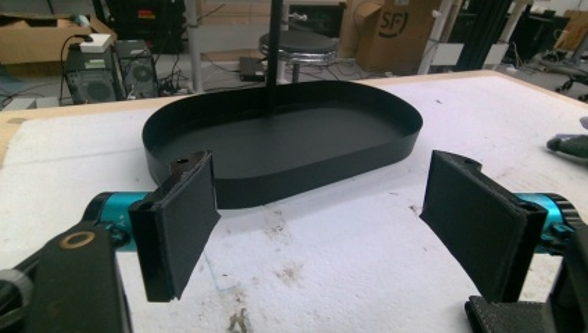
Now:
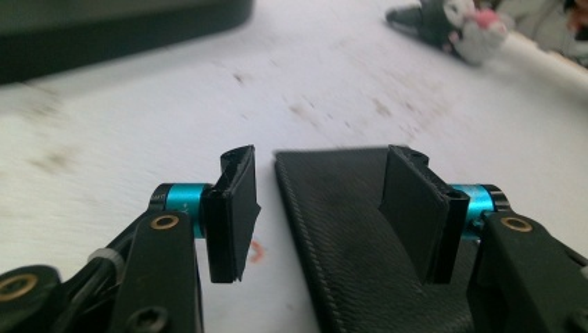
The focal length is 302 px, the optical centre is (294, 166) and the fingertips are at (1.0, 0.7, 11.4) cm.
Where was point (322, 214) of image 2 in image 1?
out of view
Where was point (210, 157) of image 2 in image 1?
[401, 287]
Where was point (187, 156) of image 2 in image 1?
[382, 283]
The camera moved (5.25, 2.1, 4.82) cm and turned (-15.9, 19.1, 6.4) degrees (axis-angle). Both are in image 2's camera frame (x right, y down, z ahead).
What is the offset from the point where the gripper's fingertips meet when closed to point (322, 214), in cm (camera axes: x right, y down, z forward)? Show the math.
Match in image 1: out of view, so can't triangulate
Depth by eye ≈ 15.4 cm
Right of the camera = (x - centre x) × depth / focal length = (322 - 294) × 15.4 / 302 = 1.4 cm
Down from the camera = (y - centre y) × depth / focal length = (214 - 166) × 15.4 / 302 = 2.4 cm
Offset = (right, down, depth) - fingertips = (1.4, 2.4, 15.4) - (1.0, 0.7, 11.4) = (0.4, 1.7, 4.0) cm
Between the fingers? no
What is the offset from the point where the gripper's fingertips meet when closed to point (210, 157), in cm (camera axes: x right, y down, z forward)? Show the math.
Match in image 1: (401, 287)
Lens distortion: small
Without the rotation = (401, 287) rotated by (15.9, -19.1, -6.4) degrees = (299, 187)
Disparity in x = 299 - 210 = 89 px
Pixels from centre = 299 - 294 = 5 px
Depth = (focal length × move right - pixels from centre × move ahead) / disparity = (302 × 5.25 - 5 × 4.82) / 89 = (1585.5 - 24.1) / 89 = 1561.4 / 89 = 17.5 cm
Right of the camera = (x - centre x) × depth / focal length = (210 - 294) × 17.5 / 302 = -4.9 cm
Down from the camera = (y - centre y) × depth / focal length = (157 - 166) × 17.5 / 302 = -0.5 cm
Offset = (right, down, depth) - fingertips = (-4.9, -0.5, 17.5) - (1.0, 0.7, 11.4) = (-5.9, -1.2, 6.1) cm
Between the fingers? no
